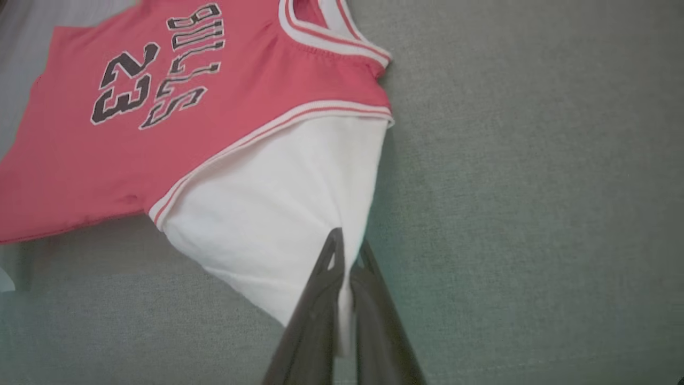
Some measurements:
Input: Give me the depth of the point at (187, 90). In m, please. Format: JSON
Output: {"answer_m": 0.230}
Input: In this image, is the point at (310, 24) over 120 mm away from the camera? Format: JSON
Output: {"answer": true}
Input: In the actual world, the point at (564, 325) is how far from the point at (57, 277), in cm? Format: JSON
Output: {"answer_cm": 39.9}
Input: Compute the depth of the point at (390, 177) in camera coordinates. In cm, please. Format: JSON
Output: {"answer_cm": 18.4}
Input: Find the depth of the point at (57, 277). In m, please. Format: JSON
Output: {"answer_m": 0.229}
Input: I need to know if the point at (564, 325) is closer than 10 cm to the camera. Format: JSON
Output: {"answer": false}
